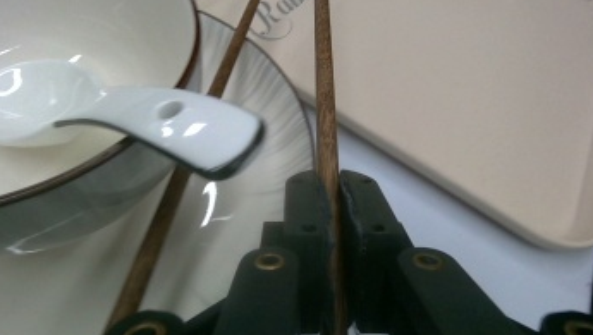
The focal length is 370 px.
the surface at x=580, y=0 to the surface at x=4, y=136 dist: 42.1 centimeters.
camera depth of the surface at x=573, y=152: 22.2 centimeters.
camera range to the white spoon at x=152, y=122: 7.9 centimeters.
